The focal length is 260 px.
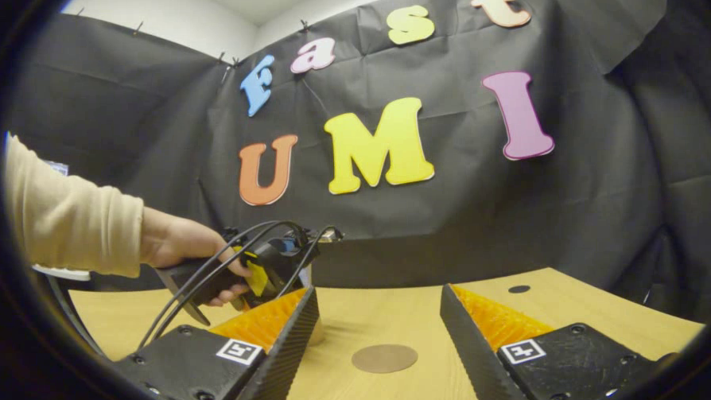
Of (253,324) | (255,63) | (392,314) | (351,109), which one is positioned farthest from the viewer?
(255,63)

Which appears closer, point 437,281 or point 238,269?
point 238,269

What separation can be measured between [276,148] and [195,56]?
1135 millimetres

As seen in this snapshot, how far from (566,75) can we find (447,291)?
80.6cm

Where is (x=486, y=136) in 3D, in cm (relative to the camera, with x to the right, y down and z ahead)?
(35.5, -19.2, 60.7)

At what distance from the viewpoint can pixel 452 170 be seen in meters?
0.667

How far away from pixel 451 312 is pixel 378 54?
1067mm

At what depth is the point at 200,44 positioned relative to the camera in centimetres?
170.8

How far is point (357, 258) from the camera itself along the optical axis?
78.8 cm

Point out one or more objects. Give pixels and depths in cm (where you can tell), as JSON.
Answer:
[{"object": "cream sleeve", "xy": [71, 220]}, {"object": "coaster", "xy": [384, 359], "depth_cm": 31.8}]

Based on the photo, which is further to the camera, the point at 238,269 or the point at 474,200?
the point at 474,200

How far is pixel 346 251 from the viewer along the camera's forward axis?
0.804 metres

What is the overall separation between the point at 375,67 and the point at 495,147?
0.610 m

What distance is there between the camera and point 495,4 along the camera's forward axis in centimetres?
60.5

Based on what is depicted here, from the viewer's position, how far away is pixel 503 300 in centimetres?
44.5

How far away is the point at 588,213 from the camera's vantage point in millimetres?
451

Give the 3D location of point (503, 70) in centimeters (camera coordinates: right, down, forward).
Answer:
(44.9, -44.5, 58.4)

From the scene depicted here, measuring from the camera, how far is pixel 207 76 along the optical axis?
4.207 ft
